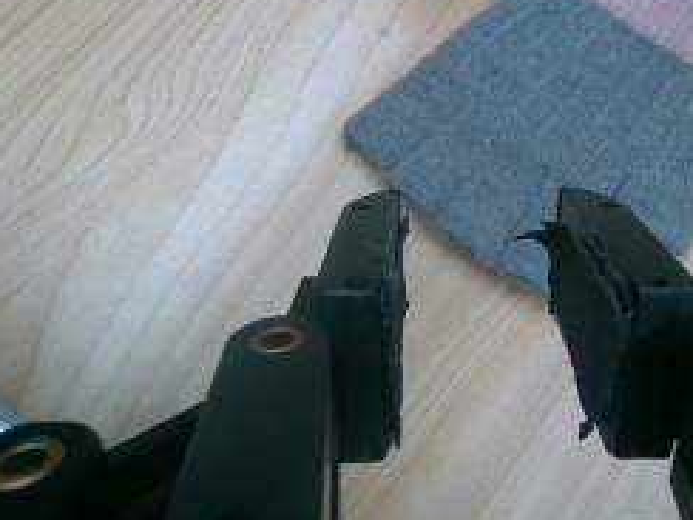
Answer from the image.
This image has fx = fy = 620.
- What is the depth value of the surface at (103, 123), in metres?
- Roughly 0.215 m from the viewpoint.
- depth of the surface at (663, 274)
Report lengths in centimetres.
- It's 7.3 cm away.
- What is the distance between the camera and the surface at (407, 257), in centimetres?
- Looks like 19.7 cm.
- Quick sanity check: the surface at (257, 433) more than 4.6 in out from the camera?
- no
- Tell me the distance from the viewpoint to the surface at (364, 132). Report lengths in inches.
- It's about 8.1 in away.
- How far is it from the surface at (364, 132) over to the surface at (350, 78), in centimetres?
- My estimate is 2.6 cm.
